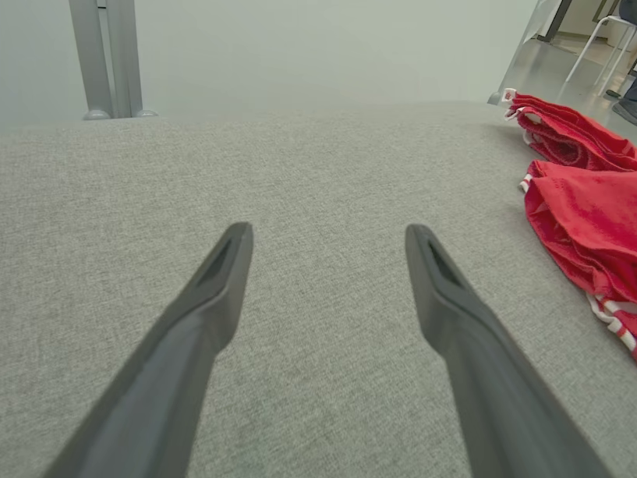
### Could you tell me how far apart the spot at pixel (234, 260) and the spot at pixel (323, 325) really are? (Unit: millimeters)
101 mm

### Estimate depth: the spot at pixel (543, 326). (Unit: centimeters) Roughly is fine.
21 cm

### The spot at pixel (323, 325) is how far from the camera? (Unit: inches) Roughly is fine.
7 in

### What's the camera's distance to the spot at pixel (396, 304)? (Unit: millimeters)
199 mm

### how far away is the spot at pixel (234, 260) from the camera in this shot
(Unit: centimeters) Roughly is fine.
9 cm

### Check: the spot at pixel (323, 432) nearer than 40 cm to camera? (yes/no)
Yes

